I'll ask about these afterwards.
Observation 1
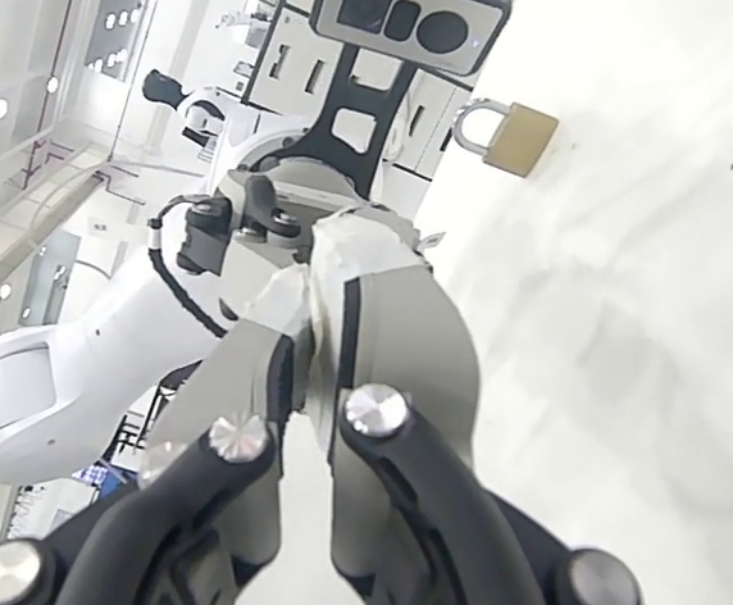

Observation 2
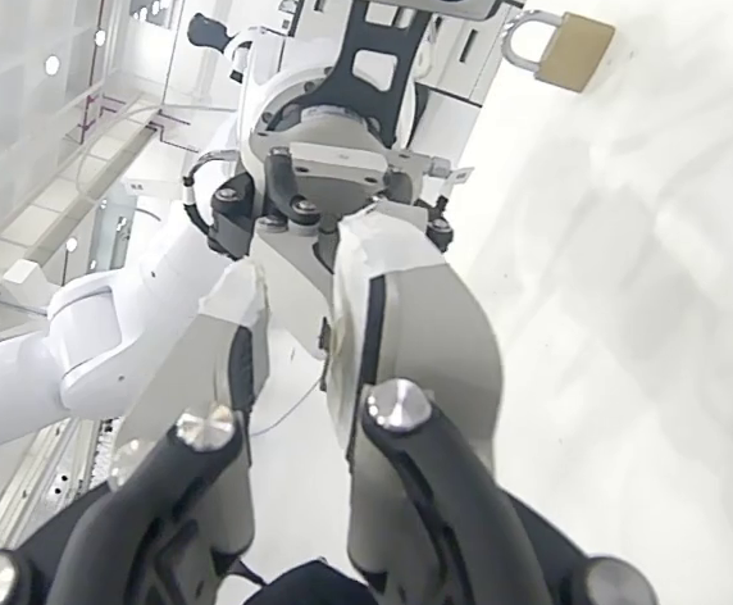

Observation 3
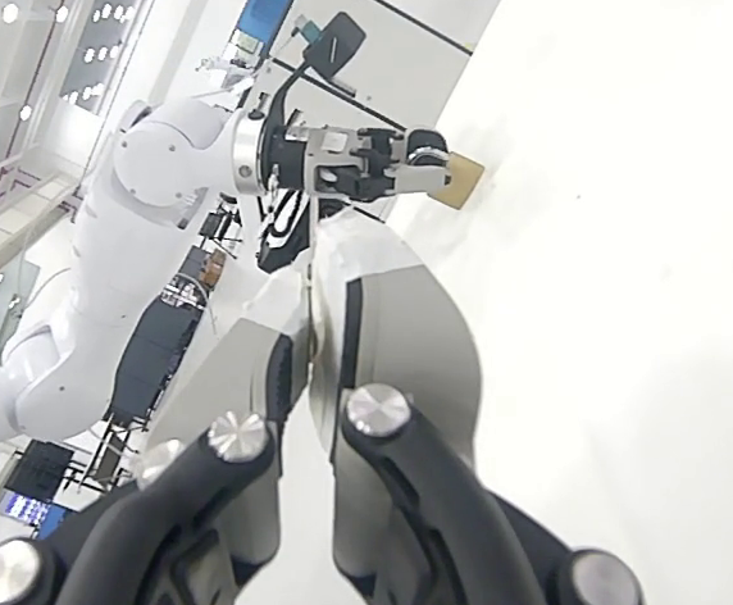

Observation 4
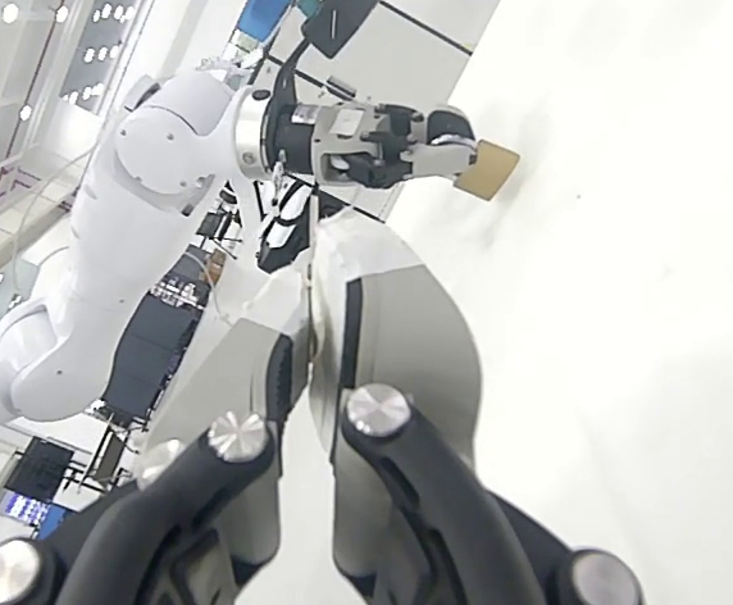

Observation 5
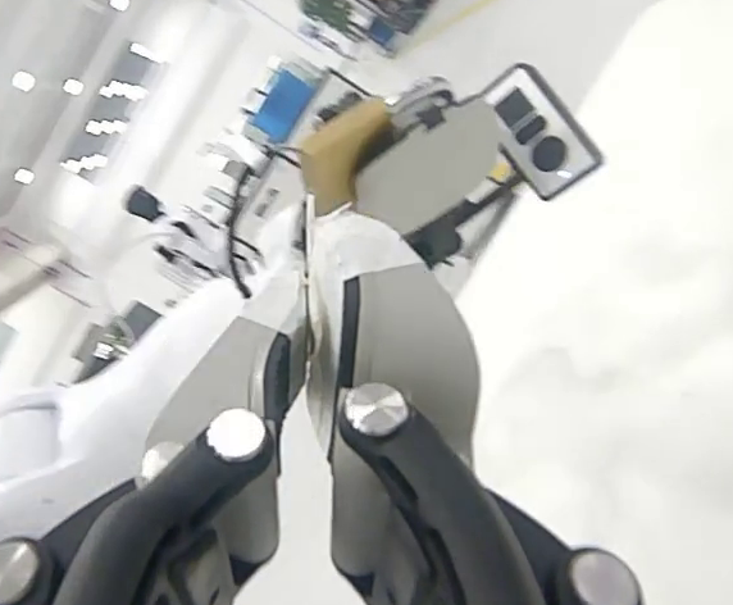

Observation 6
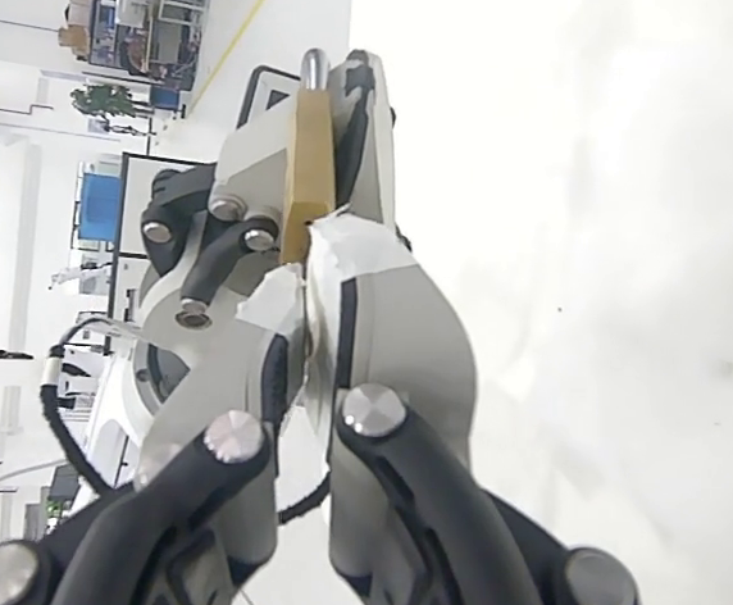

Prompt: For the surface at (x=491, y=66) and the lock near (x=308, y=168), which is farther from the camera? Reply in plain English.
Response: As for the surface at (x=491, y=66) and the lock near (x=308, y=168), the farther away is the surface at (x=491, y=66).

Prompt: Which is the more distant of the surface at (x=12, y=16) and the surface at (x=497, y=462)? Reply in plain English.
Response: Of the pair the surface at (x=12, y=16) and the surface at (x=497, y=462), the one farther out is the surface at (x=12, y=16).

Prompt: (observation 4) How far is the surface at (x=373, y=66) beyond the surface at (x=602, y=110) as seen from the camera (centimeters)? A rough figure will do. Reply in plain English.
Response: Depth-wise, the surface at (x=373, y=66) exceeds the surface at (x=602, y=110) by 197cm.

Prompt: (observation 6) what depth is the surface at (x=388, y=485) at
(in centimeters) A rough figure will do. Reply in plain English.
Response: Relative to the camera, the surface at (x=388, y=485) sits at a depth of 8cm.

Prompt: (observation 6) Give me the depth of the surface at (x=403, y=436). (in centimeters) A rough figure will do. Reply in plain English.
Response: Along the camera's viewing axis, the surface at (x=403, y=436) is 9cm out.

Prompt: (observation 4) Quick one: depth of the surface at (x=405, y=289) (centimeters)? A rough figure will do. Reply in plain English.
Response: The surface at (x=405, y=289) appears at a camera distance of 11cm.

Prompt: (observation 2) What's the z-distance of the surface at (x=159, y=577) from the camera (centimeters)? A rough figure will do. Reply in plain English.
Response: The z-distance from the camera to the surface at (x=159, y=577) is 7cm.

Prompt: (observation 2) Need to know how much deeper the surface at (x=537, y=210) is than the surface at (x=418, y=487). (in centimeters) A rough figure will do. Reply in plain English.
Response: Measured from the camera, the surface at (x=537, y=210) sits behind the surface at (x=418, y=487) by 36cm.

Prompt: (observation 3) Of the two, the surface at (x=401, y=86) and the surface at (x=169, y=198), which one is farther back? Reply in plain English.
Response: Looking at the surface at (x=401, y=86) and the surface at (x=169, y=198), the one further back is the surface at (x=401, y=86).

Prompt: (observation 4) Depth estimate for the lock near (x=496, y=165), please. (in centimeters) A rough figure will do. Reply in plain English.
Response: The z-distance from the camera to the lock near (x=496, y=165) is 47cm.

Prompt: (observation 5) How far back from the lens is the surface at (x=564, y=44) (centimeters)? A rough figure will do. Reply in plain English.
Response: Seen from the camera, the surface at (x=564, y=44) lies at a depth of 290cm.

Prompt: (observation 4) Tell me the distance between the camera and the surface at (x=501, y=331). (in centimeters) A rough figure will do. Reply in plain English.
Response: Measured from the camera, the surface at (x=501, y=331) is 43cm away.

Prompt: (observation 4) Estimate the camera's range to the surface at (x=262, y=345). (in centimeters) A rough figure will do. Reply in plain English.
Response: Seen from the camera, the surface at (x=262, y=345) lies at a depth of 10cm.

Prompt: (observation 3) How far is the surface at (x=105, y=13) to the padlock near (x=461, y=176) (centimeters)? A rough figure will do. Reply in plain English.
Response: The vector from the surface at (x=105, y=13) to the padlock near (x=461, y=176) has a length of 661cm.

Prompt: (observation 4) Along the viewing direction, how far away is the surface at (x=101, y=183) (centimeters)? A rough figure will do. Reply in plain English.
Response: The z-distance from the camera to the surface at (x=101, y=183) is 50cm.

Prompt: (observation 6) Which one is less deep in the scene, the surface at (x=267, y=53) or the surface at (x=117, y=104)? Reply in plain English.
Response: Between the surface at (x=267, y=53) and the surface at (x=117, y=104), the lens is nearest to the surface at (x=267, y=53).

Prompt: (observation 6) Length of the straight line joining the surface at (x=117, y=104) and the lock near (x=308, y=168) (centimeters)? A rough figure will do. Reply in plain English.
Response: The distance separating the surface at (x=117, y=104) and the lock near (x=308, y=168) is roughly 628cm.

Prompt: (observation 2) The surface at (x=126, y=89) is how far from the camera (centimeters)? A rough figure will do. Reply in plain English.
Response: The surface at (x=126, y=89) has a depth from the camera of 612cm.

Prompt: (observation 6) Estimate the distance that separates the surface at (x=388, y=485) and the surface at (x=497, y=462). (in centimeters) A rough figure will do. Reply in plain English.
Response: The Euclidean distance from the surface at (x=388, y=485) to the surface at (x=497, y=462) measures 34cm.

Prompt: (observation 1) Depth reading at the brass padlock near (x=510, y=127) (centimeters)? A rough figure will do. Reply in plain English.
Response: The camera sees the brass padlock near (x=510, y=127) at a depth of 43cm.

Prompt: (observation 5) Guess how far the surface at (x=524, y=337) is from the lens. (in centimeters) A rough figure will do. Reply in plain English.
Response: The distance between the camera and the surface at (x=524, y=337) comes out to 57cm.

